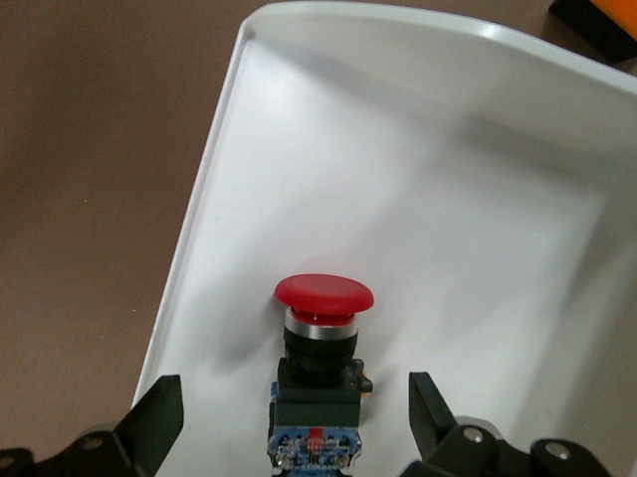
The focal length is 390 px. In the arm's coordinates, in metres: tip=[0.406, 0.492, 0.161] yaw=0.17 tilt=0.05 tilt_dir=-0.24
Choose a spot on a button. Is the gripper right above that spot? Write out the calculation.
Button: pixel (320, 374)
Spot straight below the gripper: (295, 380)
Offset right in the image ≈ 0.010 m
Offset up in the image ≈ 0.012 m
Image right, in the arm's axes = (cos(yaw), sin(yaw)) = (cos(0.17), sin(0.17)) = (0.986, 0.169)
Image up, in the arm's axes = (-sin(yaw), cos(yaw)) = (-0.169, 0.986)
Move = offset right × image right + offset up × image up = 0.010 × (0.986, 0.169) + 0.012 × (-0.169, 0.986) = (0.008, 0.014) m
Goal = tip + move = (0.406, 0.492) + (0.008, 0.014) = (0.414, 0.506) m
Distance to move = √(0.008² + 0.014²) = 0.016 m
Lined up (within 0.02 m)? 0.016 < 0.02, so yes
